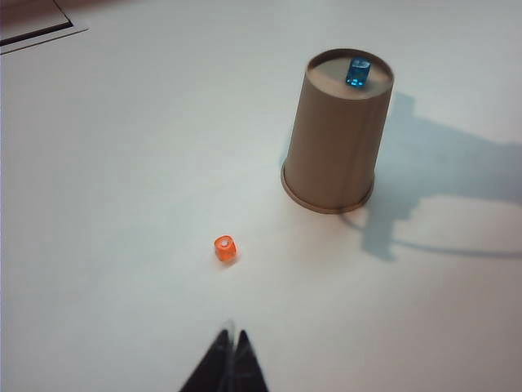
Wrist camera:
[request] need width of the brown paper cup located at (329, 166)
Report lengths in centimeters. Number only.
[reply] 5.6
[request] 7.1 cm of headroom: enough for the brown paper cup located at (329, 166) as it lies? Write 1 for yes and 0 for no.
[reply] 0
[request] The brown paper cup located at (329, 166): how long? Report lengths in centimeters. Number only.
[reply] 11.2
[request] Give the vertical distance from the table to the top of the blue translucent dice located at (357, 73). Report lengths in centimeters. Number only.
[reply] 9.8
